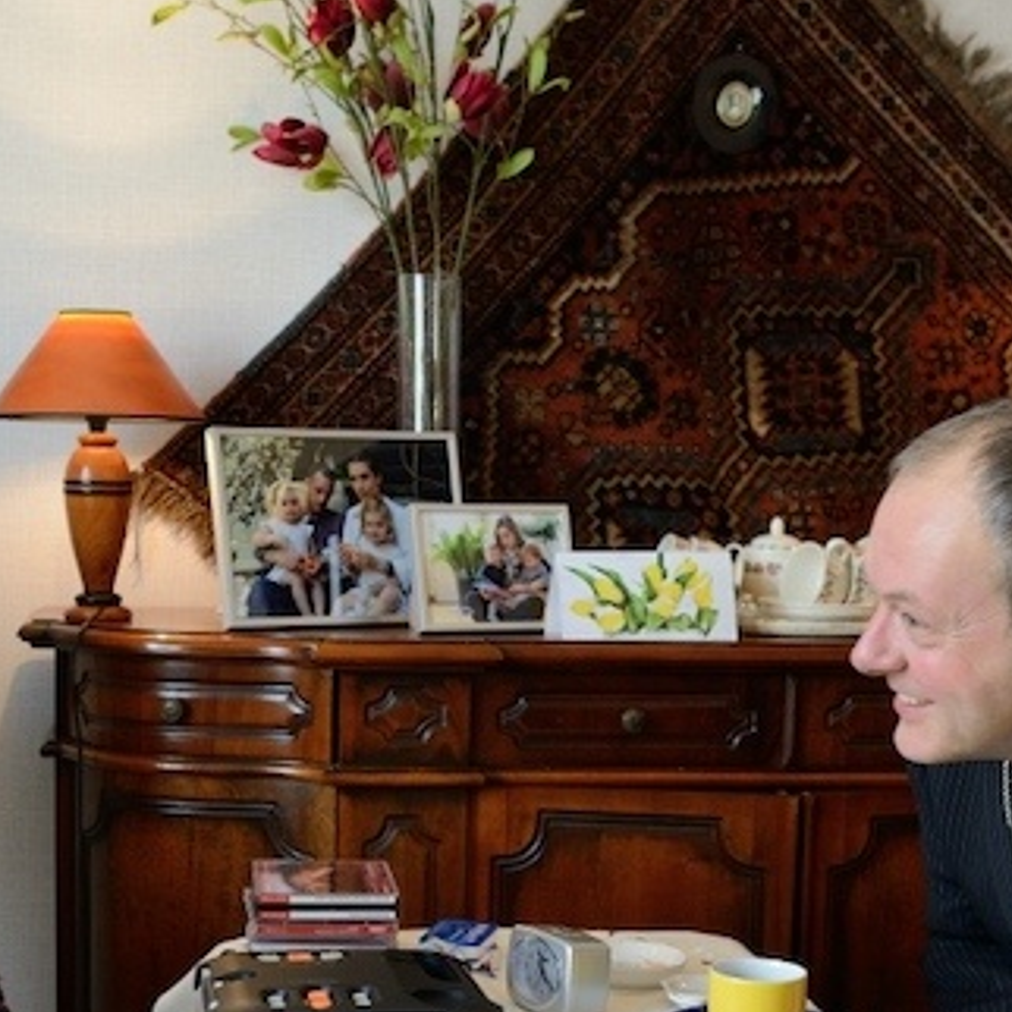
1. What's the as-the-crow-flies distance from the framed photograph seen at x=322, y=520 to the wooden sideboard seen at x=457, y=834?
0.33 meters
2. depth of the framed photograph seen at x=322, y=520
2.43 meters
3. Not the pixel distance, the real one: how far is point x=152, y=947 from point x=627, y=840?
0.47 meters
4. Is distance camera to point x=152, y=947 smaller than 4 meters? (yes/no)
yes
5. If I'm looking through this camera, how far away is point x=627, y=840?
2.40 meters
